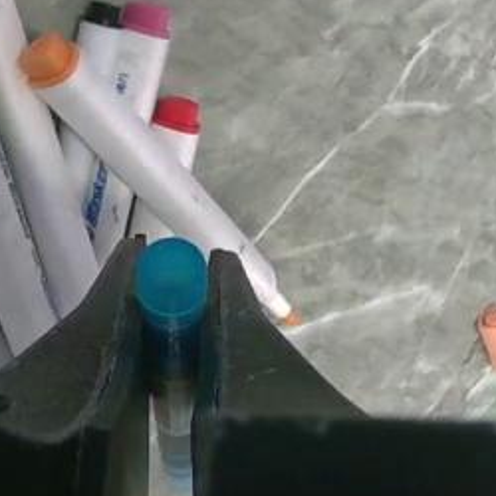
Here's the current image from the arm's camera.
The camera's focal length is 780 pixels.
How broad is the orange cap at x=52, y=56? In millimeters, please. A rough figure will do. About 12 millimetres.
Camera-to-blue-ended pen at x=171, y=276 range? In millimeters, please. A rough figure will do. Around 112 millimetres.
